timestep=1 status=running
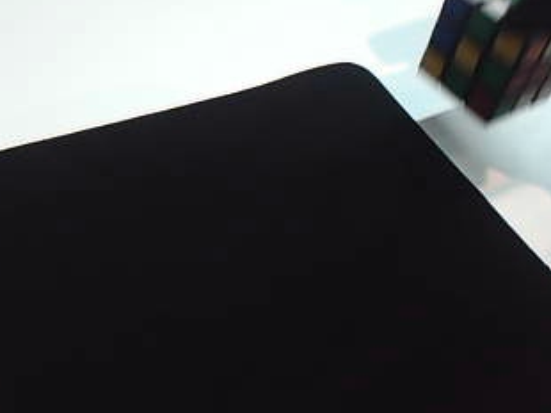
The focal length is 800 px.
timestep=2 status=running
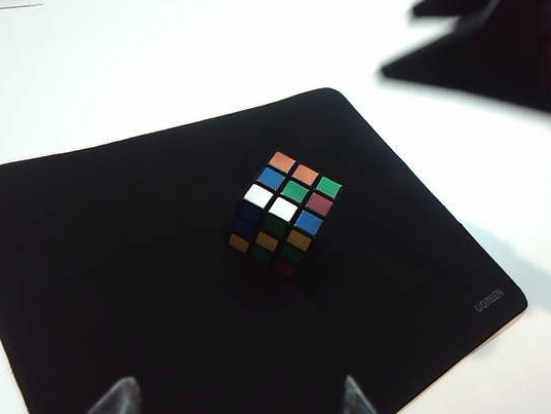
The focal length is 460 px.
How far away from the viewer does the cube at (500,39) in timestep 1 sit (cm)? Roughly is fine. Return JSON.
{"estimate_cm": 43}
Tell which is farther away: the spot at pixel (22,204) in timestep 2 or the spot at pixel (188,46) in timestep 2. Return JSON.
{"estimate": "spot at pixel (188,46) in timestep 2"}
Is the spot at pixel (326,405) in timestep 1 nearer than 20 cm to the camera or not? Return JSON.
{"estimate": false}
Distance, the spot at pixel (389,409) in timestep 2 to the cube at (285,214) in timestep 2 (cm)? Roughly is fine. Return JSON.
{"estimate_cm": 15}
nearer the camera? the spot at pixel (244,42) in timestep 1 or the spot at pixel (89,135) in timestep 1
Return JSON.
{"estimate": "spot at pixel (89,135) in timestep 1"}
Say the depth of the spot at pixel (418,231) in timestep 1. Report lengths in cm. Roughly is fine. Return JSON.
{"estimate_cm": 44}
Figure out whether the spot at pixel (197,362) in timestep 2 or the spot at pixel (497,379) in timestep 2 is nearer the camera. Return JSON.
{"estimate": "spot at pixel (197,362) in timestep 2"}
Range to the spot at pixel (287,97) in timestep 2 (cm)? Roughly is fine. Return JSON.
{"estimate_cm": 48}
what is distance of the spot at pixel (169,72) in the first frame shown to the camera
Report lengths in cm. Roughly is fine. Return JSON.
{"estimate_cm": 47}
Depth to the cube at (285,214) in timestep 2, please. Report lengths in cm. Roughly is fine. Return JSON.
{"estimate_cm": 31}
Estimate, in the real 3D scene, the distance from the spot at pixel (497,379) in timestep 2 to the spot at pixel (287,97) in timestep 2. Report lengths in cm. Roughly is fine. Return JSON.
{"estimate_cm": 31}
